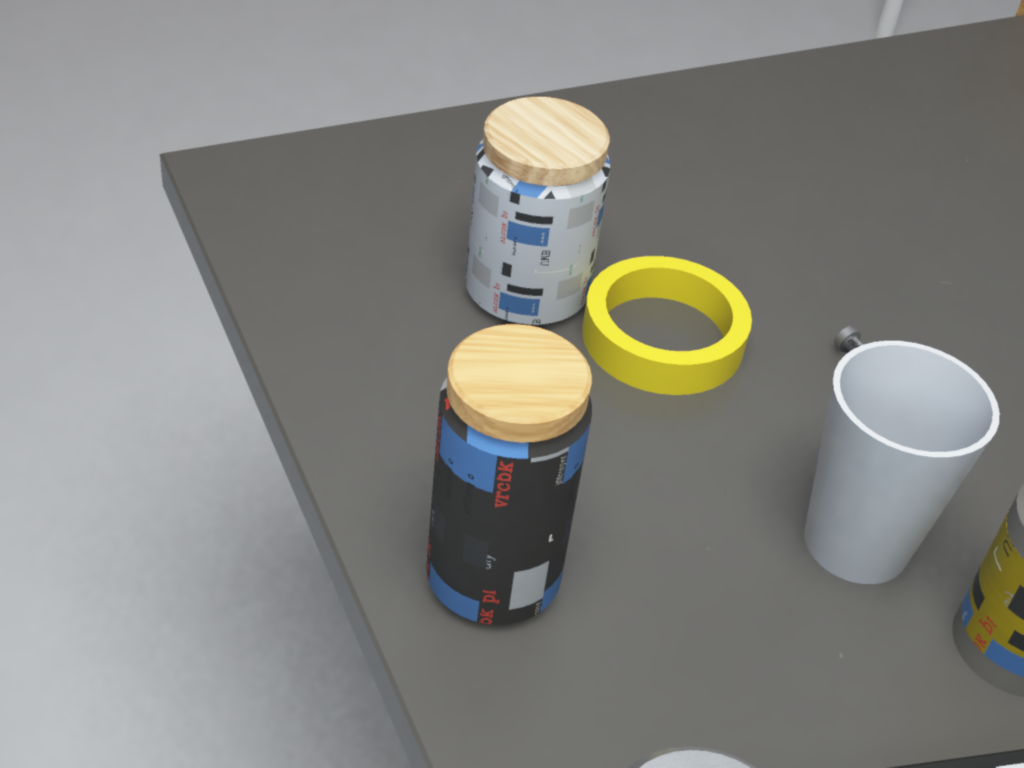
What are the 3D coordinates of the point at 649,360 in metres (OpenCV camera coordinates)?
(0.078, -0.013, 0.782)

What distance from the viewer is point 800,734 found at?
0.64 m

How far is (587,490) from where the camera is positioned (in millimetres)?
738

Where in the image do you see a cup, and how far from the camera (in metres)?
(882, 477), 0.645 metres

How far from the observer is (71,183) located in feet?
6.25

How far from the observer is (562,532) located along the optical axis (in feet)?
2.09

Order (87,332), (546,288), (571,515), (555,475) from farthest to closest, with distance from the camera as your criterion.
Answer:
1. (87,332)
2. (546,288)
3. (571,515)
4. (555,475)

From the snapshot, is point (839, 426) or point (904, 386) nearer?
point (839, 426)

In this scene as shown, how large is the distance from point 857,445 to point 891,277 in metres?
0.28

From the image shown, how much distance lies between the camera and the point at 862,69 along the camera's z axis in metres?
1.09

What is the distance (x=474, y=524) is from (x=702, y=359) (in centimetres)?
22.4

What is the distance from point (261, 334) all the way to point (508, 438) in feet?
0.89

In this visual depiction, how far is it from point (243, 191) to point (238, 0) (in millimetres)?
1522

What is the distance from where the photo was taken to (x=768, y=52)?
2.34 m

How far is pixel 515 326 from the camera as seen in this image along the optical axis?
0.61 meters

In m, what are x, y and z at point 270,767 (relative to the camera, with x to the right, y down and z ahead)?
(-0.225, 0.358, 1.290)

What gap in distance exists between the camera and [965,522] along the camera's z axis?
0.75m

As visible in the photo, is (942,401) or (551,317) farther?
(551,317)
